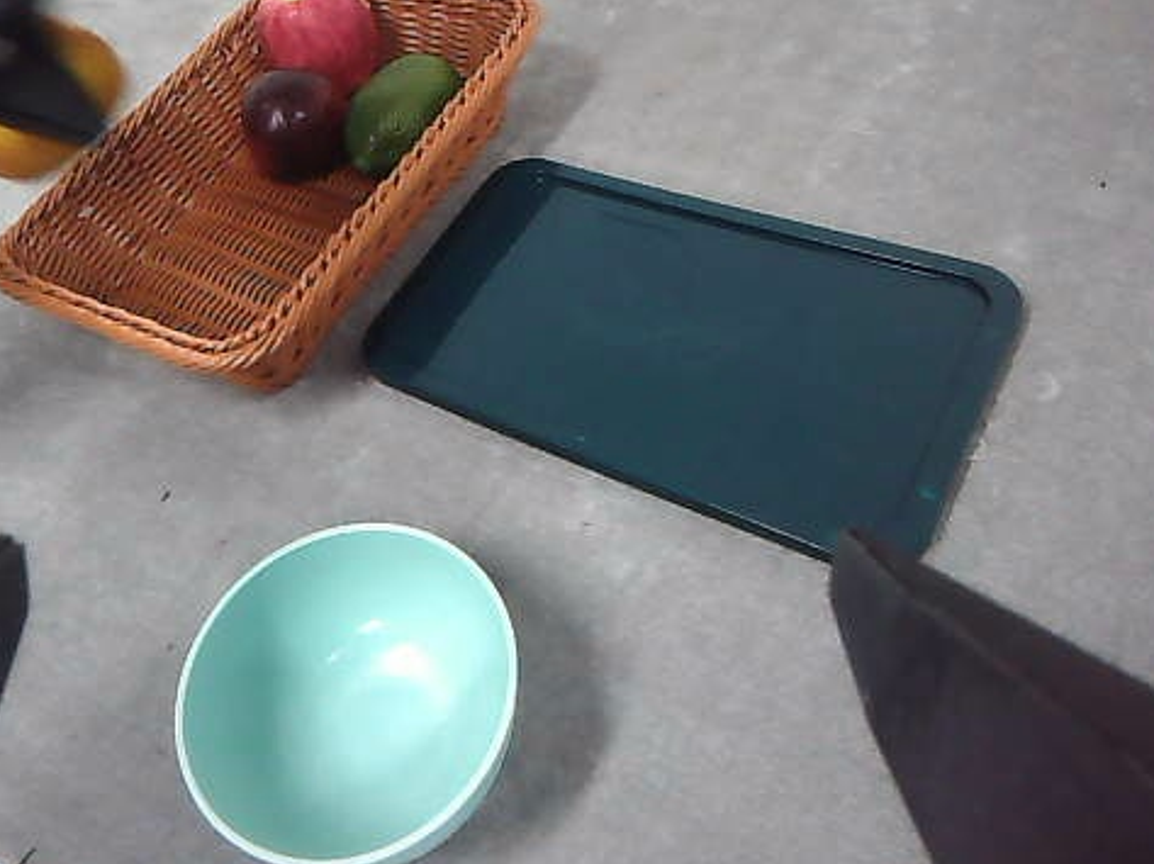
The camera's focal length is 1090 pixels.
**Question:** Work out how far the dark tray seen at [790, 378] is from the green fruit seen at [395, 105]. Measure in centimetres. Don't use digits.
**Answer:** twenty-four centimetres

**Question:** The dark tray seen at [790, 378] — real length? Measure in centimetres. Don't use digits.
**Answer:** twenty-seven centimetres

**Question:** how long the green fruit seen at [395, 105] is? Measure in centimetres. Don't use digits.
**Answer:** seven centimetres

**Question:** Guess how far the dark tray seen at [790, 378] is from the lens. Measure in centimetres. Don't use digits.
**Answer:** forty-eight centimetres

